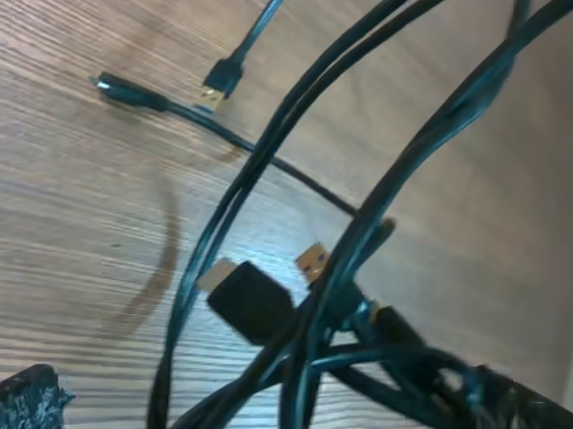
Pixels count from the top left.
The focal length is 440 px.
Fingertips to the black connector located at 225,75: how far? 23.1 cm
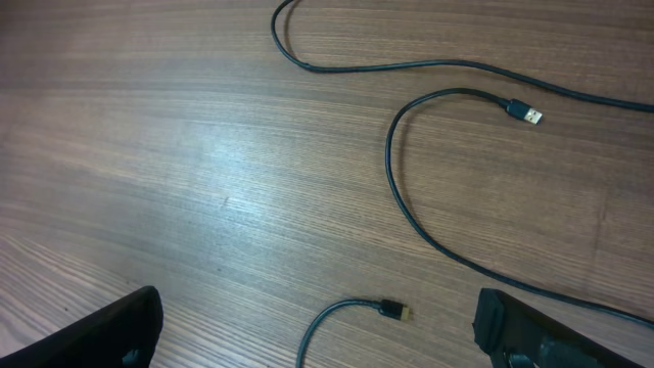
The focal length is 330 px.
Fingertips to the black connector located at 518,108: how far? 32.6 cm
